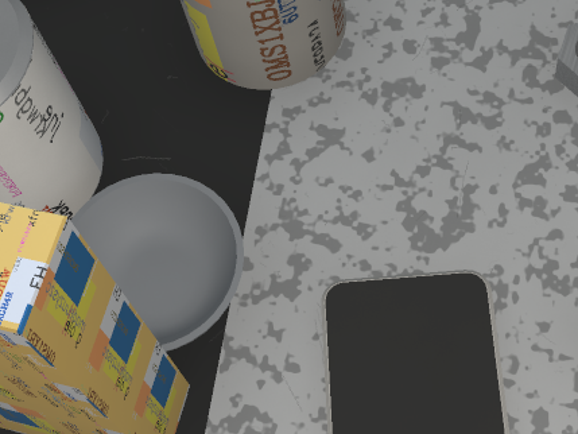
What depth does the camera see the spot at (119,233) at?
20.1 in.

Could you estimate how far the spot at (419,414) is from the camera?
18.2 in.

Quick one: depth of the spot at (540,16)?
21.2 in.

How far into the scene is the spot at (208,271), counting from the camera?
19.8 in.

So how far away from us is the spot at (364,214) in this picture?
20.1 in.

